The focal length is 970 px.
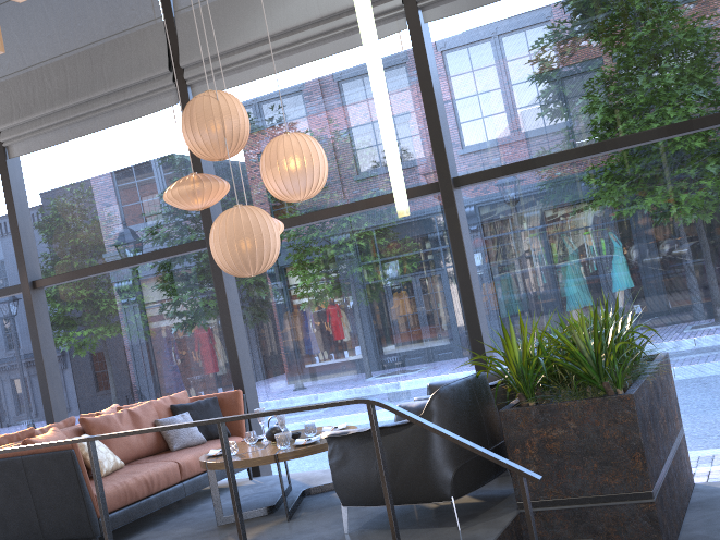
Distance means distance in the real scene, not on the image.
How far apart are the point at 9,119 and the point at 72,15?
113 cm

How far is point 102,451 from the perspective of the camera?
21.8 feet

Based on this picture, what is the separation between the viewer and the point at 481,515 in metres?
5.25

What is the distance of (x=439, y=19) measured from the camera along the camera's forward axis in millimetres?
7215

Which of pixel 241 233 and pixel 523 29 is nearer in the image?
pixel 241 233

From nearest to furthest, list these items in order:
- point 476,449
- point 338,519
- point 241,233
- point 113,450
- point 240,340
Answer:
point 476,449 < point 338,519 < point 241,233 < point 113,450 < point 240,340

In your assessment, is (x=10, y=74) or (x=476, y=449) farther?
(x=10, y=74)

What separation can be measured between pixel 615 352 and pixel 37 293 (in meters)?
5.71

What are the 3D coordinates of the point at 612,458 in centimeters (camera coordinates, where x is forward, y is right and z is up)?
(504, 129, -97)

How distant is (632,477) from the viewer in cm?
501

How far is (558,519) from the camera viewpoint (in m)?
5.16

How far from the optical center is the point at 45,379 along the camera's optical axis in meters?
8.74

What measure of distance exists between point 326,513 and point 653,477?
200 centimetres

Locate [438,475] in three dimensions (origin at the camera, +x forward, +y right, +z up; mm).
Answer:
(5028, 404, -1066)

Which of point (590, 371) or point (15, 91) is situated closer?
point (590, 371)

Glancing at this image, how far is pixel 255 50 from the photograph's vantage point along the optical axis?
7.75 m

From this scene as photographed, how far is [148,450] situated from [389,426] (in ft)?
9.30

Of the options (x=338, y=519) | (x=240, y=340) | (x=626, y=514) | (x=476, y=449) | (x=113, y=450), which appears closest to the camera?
(x=476, y=449)

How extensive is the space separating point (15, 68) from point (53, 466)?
14.3 ft

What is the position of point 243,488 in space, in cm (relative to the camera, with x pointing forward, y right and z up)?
(748, -91, -171)

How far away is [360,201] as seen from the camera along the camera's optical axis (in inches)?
297

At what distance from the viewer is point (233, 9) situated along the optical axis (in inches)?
308

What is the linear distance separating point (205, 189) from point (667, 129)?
10.2 feet
